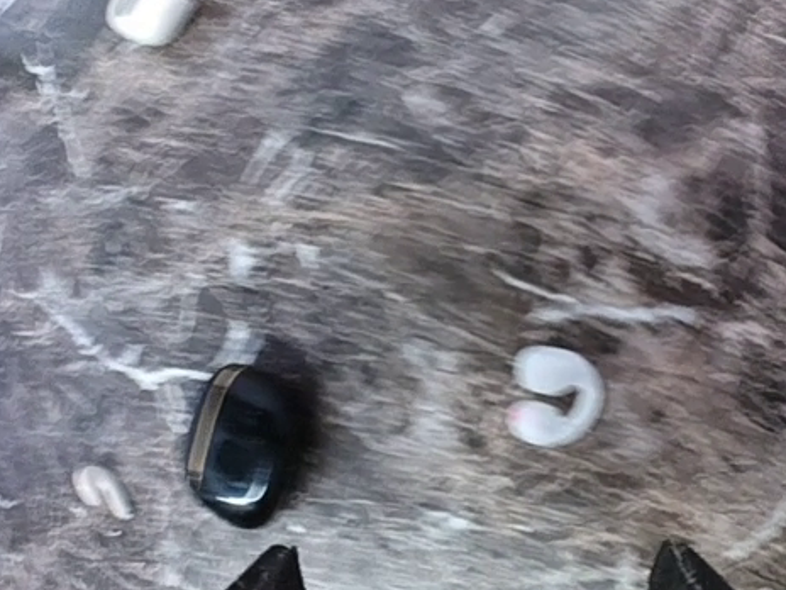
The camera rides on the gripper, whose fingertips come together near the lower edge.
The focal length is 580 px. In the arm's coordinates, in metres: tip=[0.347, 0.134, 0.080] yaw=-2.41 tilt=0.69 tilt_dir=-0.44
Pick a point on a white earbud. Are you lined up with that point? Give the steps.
White earbud: pixel (549, 372)
Spot straight below the gripper: (551, 506)
Gap right in the image ≈ 0.001 m
Gap up in the image ≈ 0.039 m
Image right, in the arm's axes = (cos(yaw), sin(yaw)) = (cos(-2.41), sin(-2.41)) = (-0.744, -0.668)
Image up, in the arm's axes = (-sin(yaw), cos(yaw)) = (0.668, -0.744)
Move = gap right * image right + gap up * image up = 0.001 * (-0.744, -0.668) + 0.039 * (0.668, -0.744) = (0.025, -0.030) m
New position = tip + move = (0.347, 0.134) + (0.025, -0.030) = (0.372, 0.104) m
Distance to move = sqrt(0.025^2 + (-0.030)^2) = 0.039 m
Lined up (within 0.02 m)? 0.039 >= 0.02, so no
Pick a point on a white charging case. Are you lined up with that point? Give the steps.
White charging case: pixel (154, 2)
Spot straight below the gripper: (551, 506)
Gap right in the image ≈ -0.175 m
Gap up in the image ≈ 0.207 m
Image right, in the arm's axes = (cos(yaw), sin(yaw)) = (cos(-2.41), sin(-2.41)) = (-0.744, -0.668)
Image up, in the arm's axes = (-sin(yaw), cos(yaw)) = (0.668, -0.744)
Move = gap right * image right + gap up * image up = -0.175 * (-0.744, -0.668) + 0.207 * (0.668, -0.744) = (0.268, -0.037) m
New position = tip + move = (0.347, 0.134) + (0.268, -0.037) = (0.615, 0.097) m
Distance to move = sqrt(0.268^2 + (-0.037)^2) = 0.271 m
Lined up (within 0.02 m)? 0.271 >= 0.02, so no
